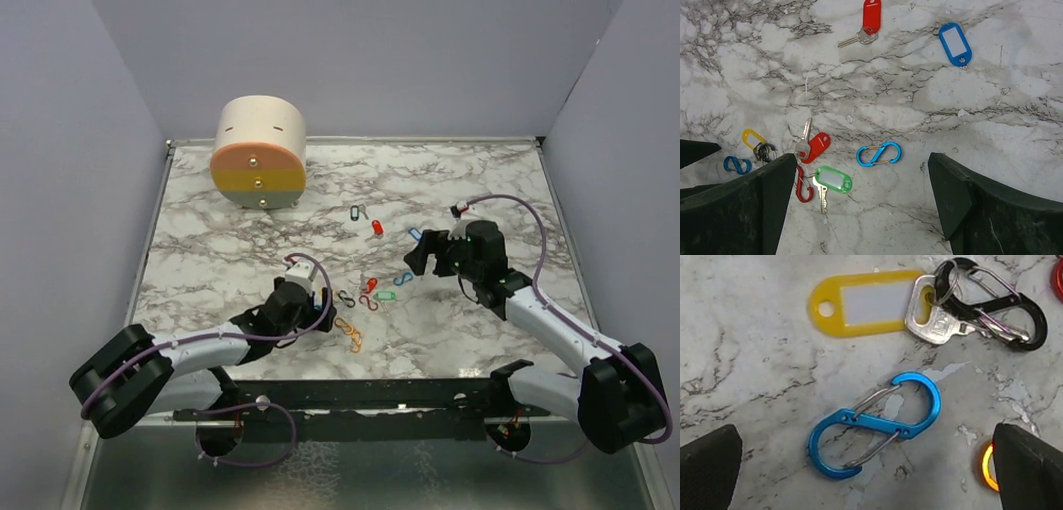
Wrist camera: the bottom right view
Robot, is the yellow tag @ (851, 306) under 2.5 centimeters from your finger tips?
A) No B) Yes
Answer: A
How far across, left or right, is the orange clip @ (986, 469) from the jaws?
A) right 4 centimeters B) left 4 centimeters
Answer: A
Do I correct left or right to get aligned with the black S-clip @ (990, 303)?
A) left B) right
Answer: B
How far does the hand need to go straight ahead to be even with the black S-clip @ (990, 303)?
A) 10 centimeters B) 5 centimeters
Answer: B
